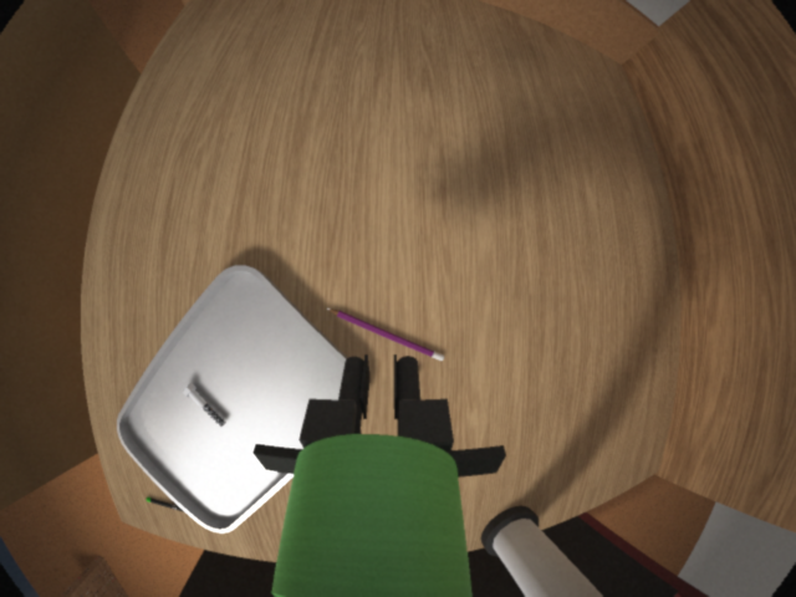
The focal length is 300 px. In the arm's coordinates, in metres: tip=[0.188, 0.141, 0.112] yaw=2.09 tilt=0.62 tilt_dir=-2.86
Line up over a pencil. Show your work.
Pencil: pixel (387, 335)
Going straight down, the gripper lands at: (366, 340)
Offset right in the image ≈ 0.021 m
Offset up in the image ≈ 0.005 m
Image right, in the arm's axes = (cos(yaw), sin(yaw)) = (cos(2.09), sin(2.09)) = (-0.496, 0.868)
Image up, in the arm's axes = (-sin(yaw), cos(yaw)) = (-0.868, -0.496)
Move = offset right · image right + offset up · image up = 0.021 · (-0.496, 0.868) + 0.005 · (-0.868, -0.496) = (-0.015, 0.016) m
New position = tip + move = (0.188, 0.141) + (-0.015, 0.016) = (0.173, 0.157) m
Length of the move = √((-0.015)² + 0.016²) = 0.022 m
Already lined up (within 0.02 m)? 0.022 ≥ 0.02, so no
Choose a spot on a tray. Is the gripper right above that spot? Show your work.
Tray: pixel (243, 388)
Going straight down, the gripper lands at: (366, 340)
Offset right in the image ≈ -0.138 m
Offset up in the image ≈ -0.052 m
Image right, in the arm's axes = (cos(yaw), sin(yaw)) = (cos(2.09), sin(2.09)) = (-0.496, 0.868)
Image up, in the arm's axes = (-sin(yaw), cos(yaw)) = (-0.868, -0.496)
Move = offset right · image right + offset up · image up = -0.138 · (-0.496, 0.868) + (-0.052) · (-0.868, -0.496) = (0.114, -0.094) m
New position = tip + move = (0.188, 0.141) + (0.114, -0.094) = (0.302, 0.047) m
Length of the move = √(0.114² + (-0.094)²) = 0.148 m
Lined up (within 0.02 m)? 0.148 ≥ 0.02, so no
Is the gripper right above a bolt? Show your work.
Bolt: pixel (203, 403)
Going straight down, the gripper lands at: (366, 340)
Offset right in the image ≈ -0.186 m
Offset up in the image ≈ -0.070 m
Image right, in the arm's axes = (cos(yaw), sin(yaw)) = (cos(2.09), sin(2.09)) = (-0.496, 0.868)
Image up, in the arm's axes = (-sin(yaw), cos(yaw)) = (-0.868, -0.496)
Move = offset right · image right + offset up · image up = -0.186 · (-0.496, 0.868) + (-0.070) · (-0.868, -0.496) = (0.153, -0.127) m
New position = tip + move = (0.188, 0.141) + (0.153, -0.127) = (0.341, 0.014) m
Length of the move = √(0.153² + (-0.127)²) = 0.199 m
Lined up (within 0.02 m)? 0.199 ≥ 0.02, so no
